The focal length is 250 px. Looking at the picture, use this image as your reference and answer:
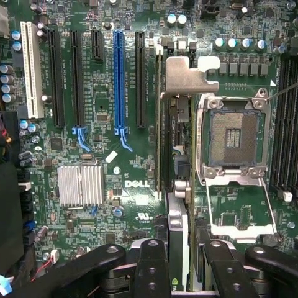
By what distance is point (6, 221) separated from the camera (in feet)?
0.731

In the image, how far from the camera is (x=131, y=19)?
0.235 m

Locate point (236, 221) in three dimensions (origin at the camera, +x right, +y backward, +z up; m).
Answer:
(0.099, -0.267, -0.082)

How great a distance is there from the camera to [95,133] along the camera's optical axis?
0.833 ft

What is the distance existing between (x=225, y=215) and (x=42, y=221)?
202 mm

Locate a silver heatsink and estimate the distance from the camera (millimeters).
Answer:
[81,185], 259 millimeters

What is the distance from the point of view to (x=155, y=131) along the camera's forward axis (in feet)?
0.825

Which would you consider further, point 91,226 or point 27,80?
point 91,226

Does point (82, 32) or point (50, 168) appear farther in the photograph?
point (50, 168)

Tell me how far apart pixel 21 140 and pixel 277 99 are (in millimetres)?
265

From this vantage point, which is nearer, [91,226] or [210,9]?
[210,9]

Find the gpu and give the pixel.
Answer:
(178, 205)

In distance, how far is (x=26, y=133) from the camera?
0.247 metres

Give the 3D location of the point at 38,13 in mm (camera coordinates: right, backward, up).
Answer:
(-102, -234, 126)

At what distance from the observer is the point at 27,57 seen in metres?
0.230

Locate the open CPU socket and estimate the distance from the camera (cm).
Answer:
(233, 136), 24.9 cm

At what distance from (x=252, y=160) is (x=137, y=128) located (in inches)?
4.91

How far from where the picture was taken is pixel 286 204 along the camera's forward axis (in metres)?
0.262

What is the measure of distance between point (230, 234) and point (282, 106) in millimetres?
138

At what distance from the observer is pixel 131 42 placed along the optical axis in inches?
9.35
